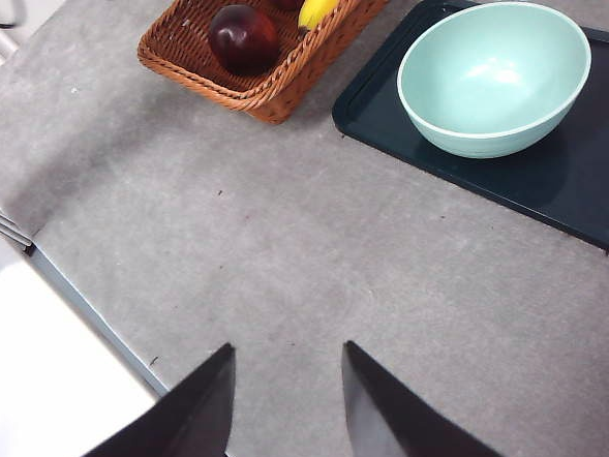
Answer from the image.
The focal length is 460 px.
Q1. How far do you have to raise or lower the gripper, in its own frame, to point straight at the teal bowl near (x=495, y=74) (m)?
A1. up: 0.065 meters

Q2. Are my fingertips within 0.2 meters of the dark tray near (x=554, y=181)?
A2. no

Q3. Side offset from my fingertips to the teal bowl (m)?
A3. right: 0.166 meters

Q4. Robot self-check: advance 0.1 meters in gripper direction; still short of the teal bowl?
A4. yes

